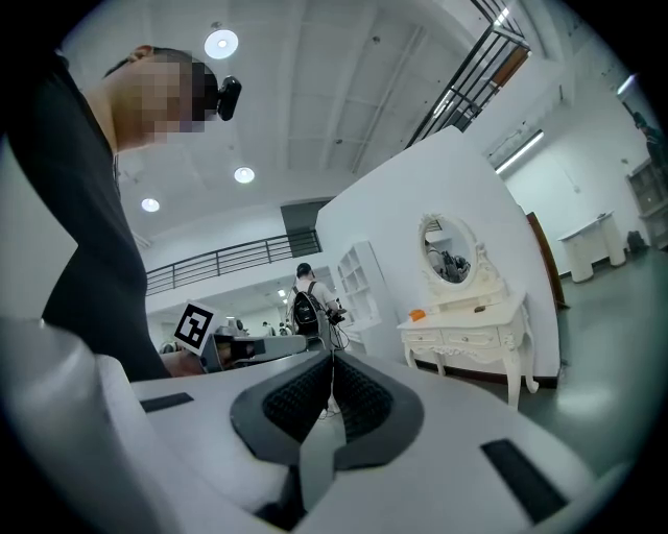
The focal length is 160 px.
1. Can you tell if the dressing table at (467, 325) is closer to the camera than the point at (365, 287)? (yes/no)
yes
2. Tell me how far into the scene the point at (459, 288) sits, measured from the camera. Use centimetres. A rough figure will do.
Close to 110 cm.
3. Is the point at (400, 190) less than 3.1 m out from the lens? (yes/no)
yes
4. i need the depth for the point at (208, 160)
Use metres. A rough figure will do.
That's 3.31 m.
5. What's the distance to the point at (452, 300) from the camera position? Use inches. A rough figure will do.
43 in or so.
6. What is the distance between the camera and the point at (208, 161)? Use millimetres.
Depth: 3337 mm.
